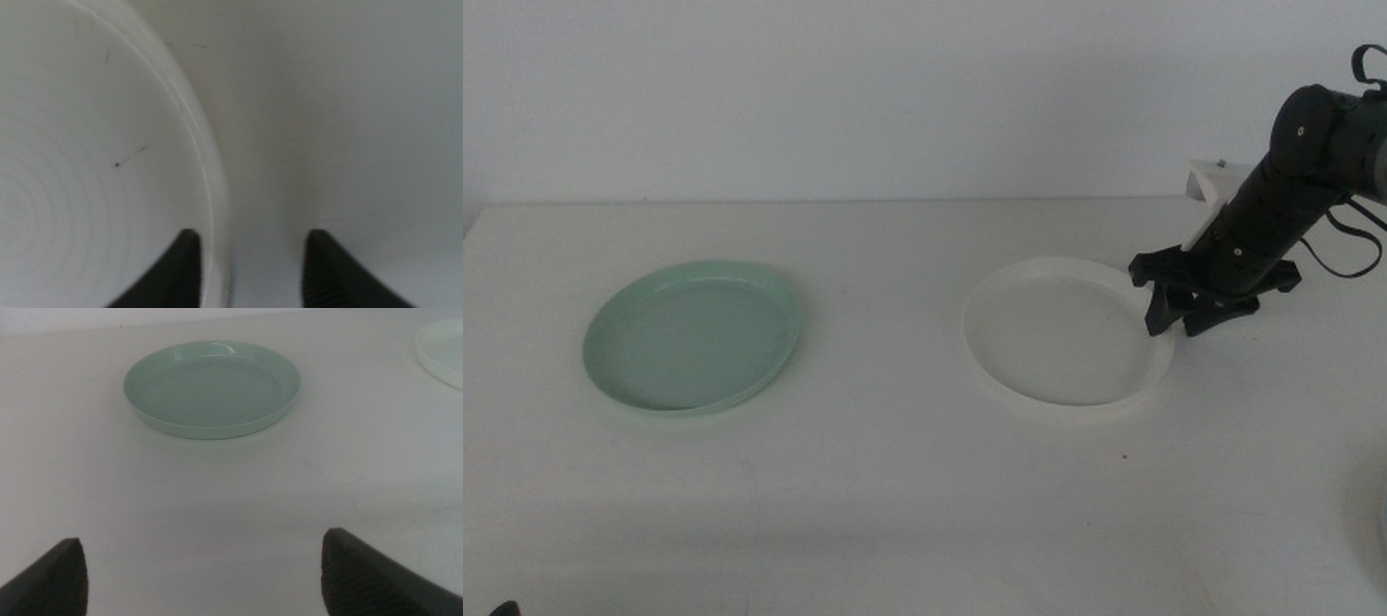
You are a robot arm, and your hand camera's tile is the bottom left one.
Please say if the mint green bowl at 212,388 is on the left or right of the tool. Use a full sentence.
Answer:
The mint green bowl at 212,388 lies to the gripper's right.
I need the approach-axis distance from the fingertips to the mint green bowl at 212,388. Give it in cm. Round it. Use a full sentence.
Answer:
The approach-axis offset between the TCP and the mint green bowl at 212,388 is 33cm.
